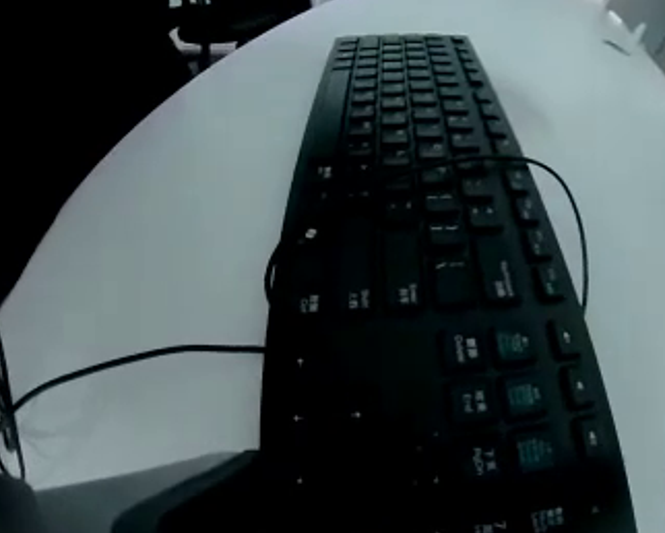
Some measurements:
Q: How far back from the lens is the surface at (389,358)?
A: It's about 11.1 centimeters away.
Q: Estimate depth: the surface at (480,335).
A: I'd estimate 10.6 centimeters.
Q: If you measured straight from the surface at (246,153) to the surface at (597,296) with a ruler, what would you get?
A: Approximately 21.8 centimeters.
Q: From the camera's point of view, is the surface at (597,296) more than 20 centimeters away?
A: no
